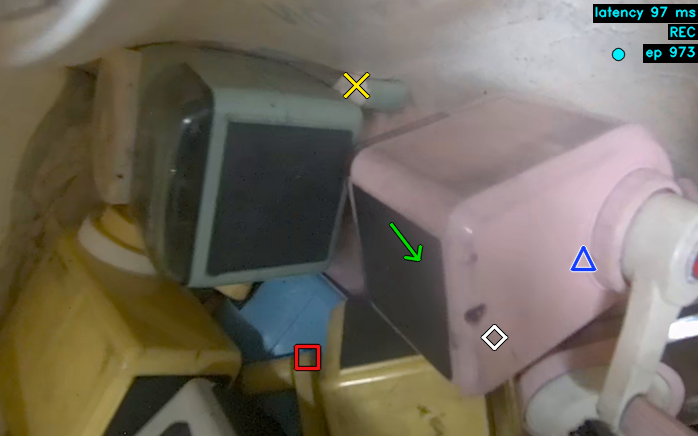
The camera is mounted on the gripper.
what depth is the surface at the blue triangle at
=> 0.136 metres
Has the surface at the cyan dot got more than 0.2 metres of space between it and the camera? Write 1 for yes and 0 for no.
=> 0
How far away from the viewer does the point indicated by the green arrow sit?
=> 0.130 metres
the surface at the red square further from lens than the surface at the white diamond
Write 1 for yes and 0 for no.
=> 1
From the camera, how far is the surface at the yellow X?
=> 0.181 metres
